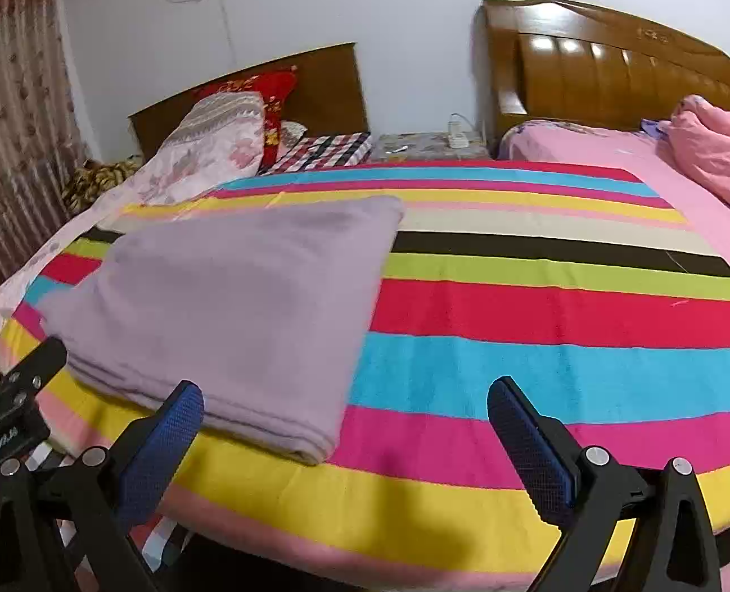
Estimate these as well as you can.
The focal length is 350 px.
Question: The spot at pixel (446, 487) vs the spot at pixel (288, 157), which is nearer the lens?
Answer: spot at pixel (446, 487)

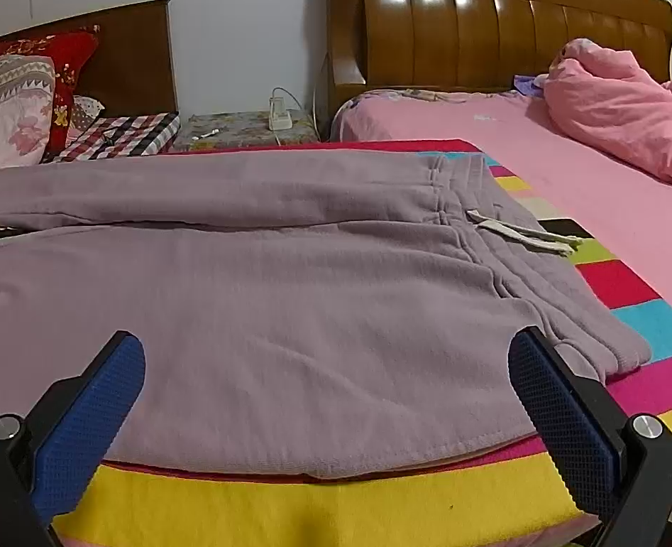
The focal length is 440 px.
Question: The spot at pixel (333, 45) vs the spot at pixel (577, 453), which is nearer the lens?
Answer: spot at pixel (577, 453)

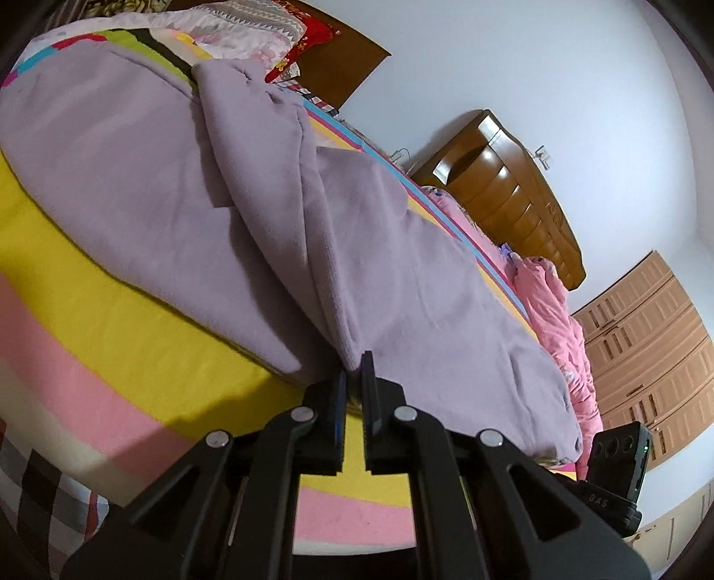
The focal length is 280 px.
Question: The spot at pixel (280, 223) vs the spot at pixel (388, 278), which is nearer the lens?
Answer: spot at pixel (280, 223)

